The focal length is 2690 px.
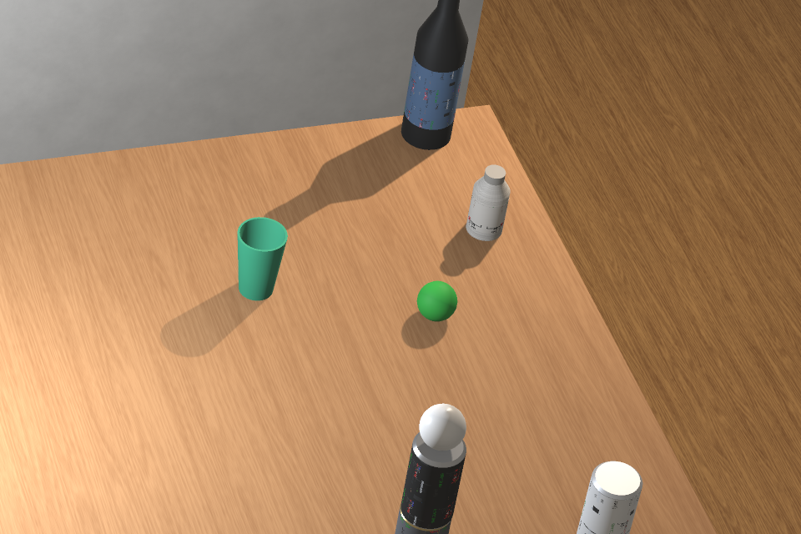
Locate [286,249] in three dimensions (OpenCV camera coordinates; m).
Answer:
(-0.162, -0.026, 3.833)

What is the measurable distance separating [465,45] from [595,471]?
0.780 meters

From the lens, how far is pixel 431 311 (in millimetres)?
3729

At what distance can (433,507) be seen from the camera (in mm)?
3285

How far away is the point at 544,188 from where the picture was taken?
5.279m

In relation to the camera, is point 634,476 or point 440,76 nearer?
point 634,476

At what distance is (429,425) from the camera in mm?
3216

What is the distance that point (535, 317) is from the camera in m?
3.795

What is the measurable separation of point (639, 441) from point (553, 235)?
0.412 m

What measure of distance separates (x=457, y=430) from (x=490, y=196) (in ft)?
2.288

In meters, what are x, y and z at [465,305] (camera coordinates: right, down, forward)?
(0.091, 0.055, 3.794)

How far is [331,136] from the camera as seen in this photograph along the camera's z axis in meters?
4.025

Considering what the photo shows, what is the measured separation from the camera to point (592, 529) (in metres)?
3.450

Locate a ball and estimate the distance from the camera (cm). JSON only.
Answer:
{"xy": [442, 426], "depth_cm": 321.0}

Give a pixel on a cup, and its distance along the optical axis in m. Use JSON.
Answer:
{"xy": [259, 256], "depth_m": 3.678}

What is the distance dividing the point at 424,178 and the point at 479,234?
0.147m

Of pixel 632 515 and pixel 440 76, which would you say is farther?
pixel 440 76

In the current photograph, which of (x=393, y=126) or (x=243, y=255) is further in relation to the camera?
(x=393, y=126)

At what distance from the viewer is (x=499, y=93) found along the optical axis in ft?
17.974
